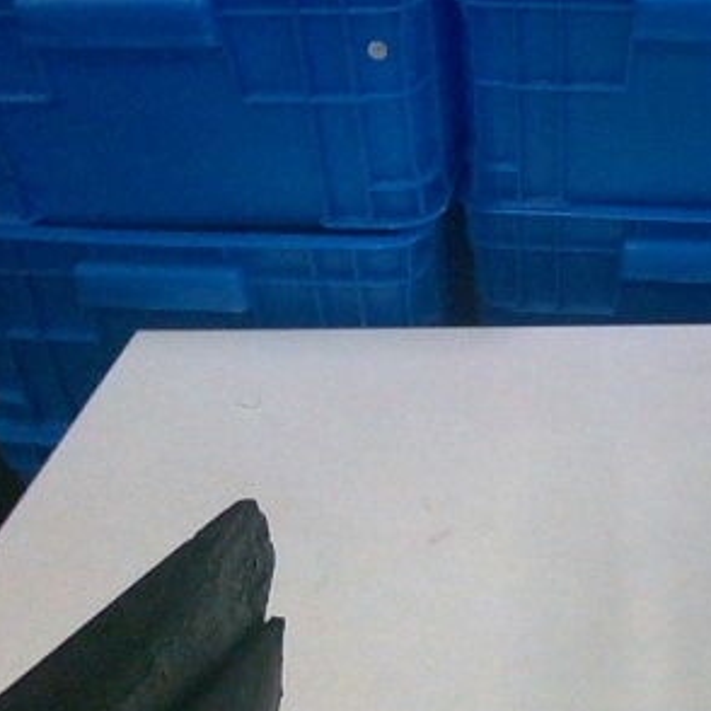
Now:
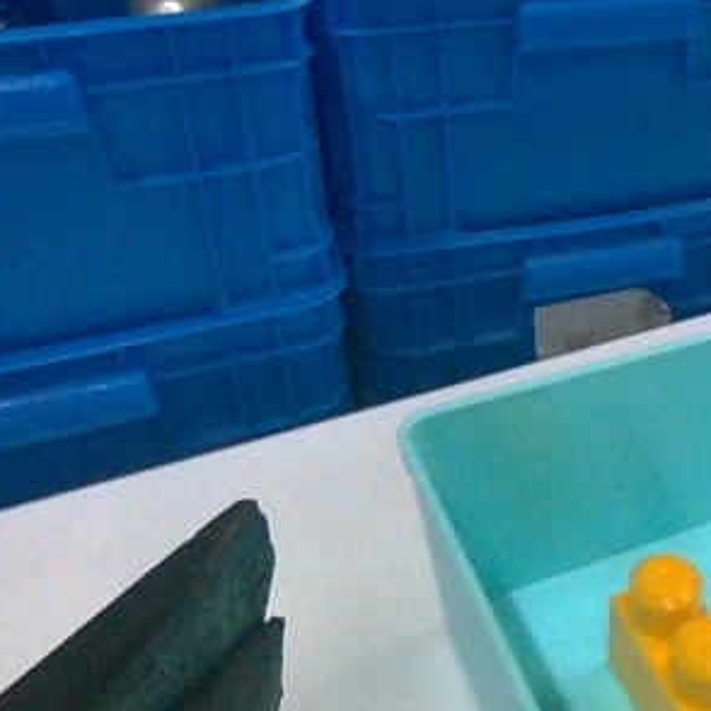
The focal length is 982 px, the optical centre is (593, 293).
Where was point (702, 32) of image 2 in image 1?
out of view
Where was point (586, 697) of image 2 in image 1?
out of view
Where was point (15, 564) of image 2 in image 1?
[691, 364]
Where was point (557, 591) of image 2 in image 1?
out of view
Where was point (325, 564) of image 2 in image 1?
out of view
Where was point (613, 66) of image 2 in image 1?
out of view
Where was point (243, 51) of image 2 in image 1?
out of view
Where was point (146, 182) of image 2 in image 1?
out of view
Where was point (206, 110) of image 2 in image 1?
out of view
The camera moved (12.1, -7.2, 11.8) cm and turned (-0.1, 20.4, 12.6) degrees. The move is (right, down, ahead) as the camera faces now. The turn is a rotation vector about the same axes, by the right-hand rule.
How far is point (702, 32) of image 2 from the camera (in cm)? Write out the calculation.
In image 1: out of view, so can't triangulate
Estimated depth: about 58.5 cm
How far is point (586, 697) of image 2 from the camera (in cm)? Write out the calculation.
In image 1: out of view, so can't triangulate
Estimated depth: about 36.2 cm
